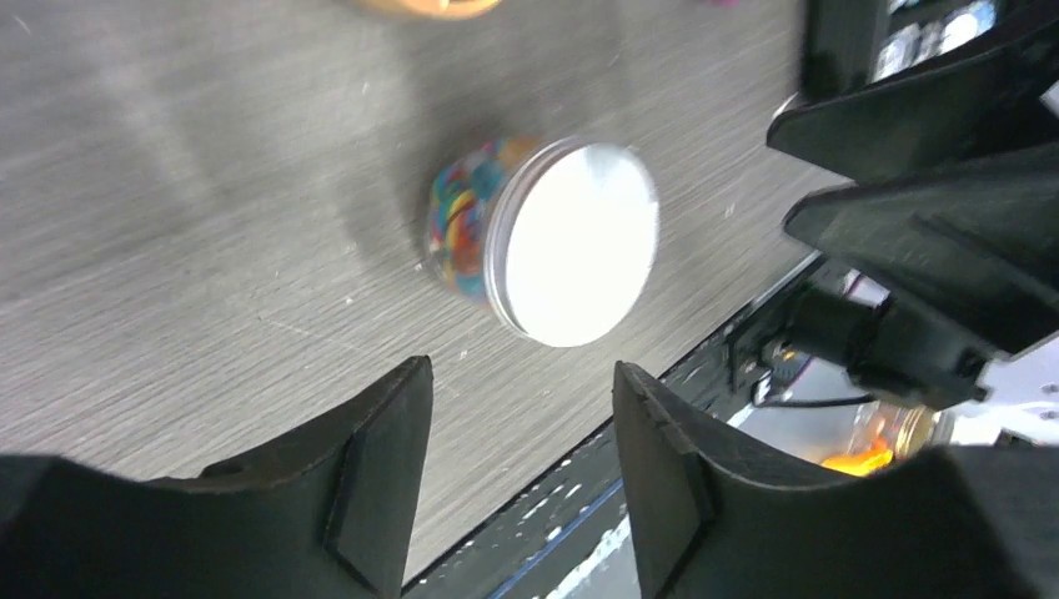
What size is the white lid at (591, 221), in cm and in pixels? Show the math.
Physical size ≈ 8.1 cm
Endpoints: (544, 343), (620, 148)
Size in the image = √((620 - 544)² + (343 - 148)²) = 209 px
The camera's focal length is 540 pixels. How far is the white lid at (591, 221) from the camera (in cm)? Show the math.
Distance from the camera = focal length · physical size / size in the image = 540 · 8.1 / 209 = 20.9 cm
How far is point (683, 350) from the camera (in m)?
0.417
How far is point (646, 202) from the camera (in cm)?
22.4
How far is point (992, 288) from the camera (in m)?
0.166
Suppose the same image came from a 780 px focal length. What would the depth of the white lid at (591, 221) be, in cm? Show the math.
Distance from the camera = focal length · physical size / size in the image = 780 · 8.1 / 209 = 30.2 cm
